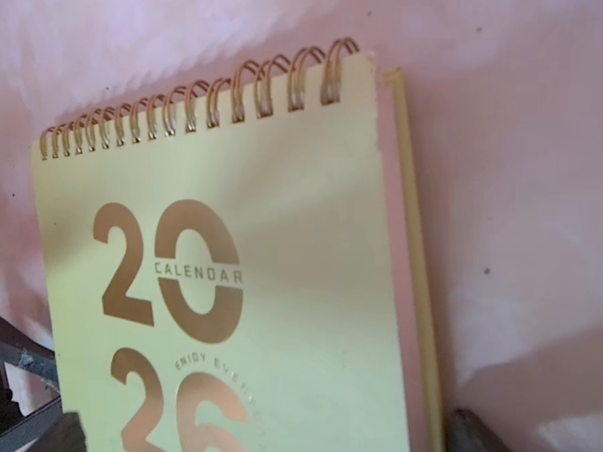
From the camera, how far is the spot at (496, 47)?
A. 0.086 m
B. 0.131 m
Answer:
A.
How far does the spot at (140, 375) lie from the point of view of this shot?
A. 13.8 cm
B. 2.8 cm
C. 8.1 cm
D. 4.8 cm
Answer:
A.
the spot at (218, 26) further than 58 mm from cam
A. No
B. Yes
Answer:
B.
